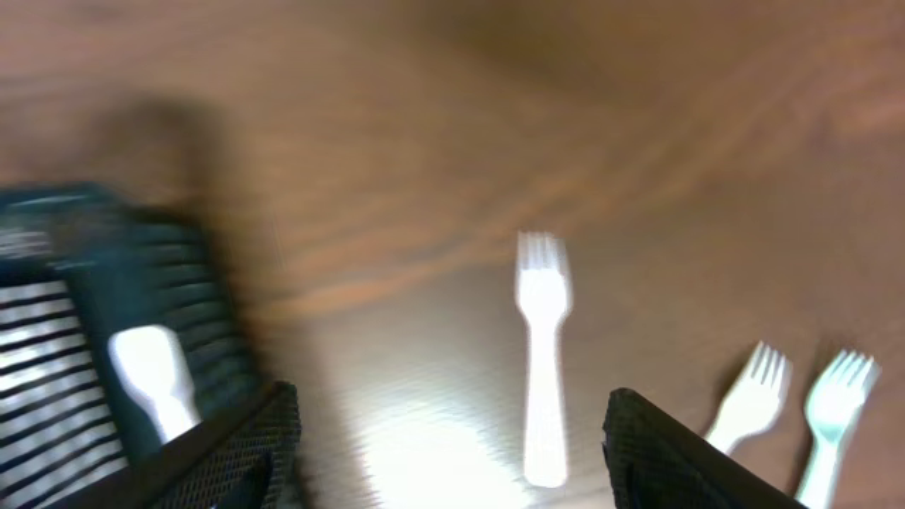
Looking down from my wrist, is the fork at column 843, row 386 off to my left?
nope

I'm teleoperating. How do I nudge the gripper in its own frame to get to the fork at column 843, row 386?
right: 237 millimetres; down: 116 millimetres; forward: 145 millimetres

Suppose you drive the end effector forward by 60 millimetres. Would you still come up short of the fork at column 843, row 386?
yep

